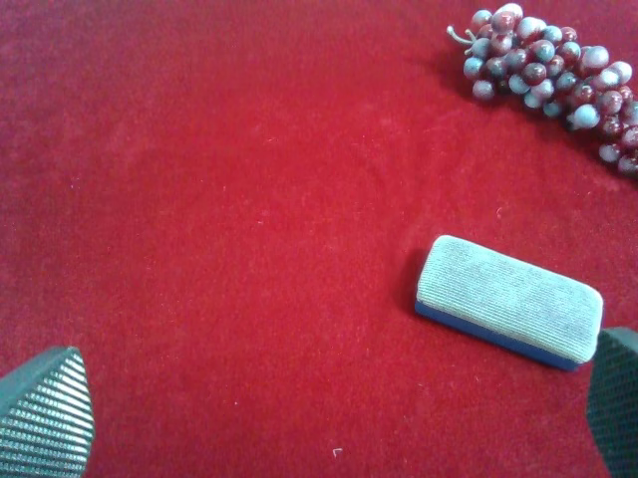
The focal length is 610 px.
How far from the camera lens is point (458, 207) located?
0.461m

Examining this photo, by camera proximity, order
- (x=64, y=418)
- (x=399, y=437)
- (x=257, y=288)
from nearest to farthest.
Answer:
(x=64, y=418) → (x=399, y=437) → (x=257, y=288)

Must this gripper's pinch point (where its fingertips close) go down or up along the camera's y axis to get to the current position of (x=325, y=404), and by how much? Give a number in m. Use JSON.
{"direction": "down", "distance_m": 0.073}

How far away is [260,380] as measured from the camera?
0.379 m

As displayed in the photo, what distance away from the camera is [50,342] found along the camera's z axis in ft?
1.271

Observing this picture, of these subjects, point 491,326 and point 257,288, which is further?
point 257,288

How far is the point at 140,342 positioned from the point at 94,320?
35 millimetres

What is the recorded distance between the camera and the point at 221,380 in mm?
378

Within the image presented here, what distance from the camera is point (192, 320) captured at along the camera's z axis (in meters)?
0.400

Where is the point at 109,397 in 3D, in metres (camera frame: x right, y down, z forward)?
(-0.128, 0.095, 0.369)

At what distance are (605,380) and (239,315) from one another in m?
0.307

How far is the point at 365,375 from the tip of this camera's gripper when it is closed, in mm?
271

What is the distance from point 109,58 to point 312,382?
1.128 feet

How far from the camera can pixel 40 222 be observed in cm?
43.7

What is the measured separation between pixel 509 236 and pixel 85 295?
301 millimetres

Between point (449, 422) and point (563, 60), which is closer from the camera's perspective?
point (449, 422)

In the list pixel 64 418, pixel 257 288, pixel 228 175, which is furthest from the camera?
pixel 228 175

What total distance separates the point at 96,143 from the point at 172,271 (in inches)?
5.38

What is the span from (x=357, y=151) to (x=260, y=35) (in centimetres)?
16.2

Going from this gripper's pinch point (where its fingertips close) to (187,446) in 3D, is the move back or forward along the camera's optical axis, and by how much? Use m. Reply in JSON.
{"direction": "forward", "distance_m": 0.235}

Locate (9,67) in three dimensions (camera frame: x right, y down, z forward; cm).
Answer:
(-26.7, -14.8, 52.3)

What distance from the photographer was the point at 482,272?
1.306ft

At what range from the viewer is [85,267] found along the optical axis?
418mm

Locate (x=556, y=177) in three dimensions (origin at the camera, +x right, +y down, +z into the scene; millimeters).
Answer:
(184, -49, 482)

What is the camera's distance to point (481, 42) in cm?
51.0

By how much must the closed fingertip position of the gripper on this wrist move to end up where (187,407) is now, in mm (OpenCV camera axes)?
(-85, 73, 248)

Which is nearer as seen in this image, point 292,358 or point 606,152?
point 292,358
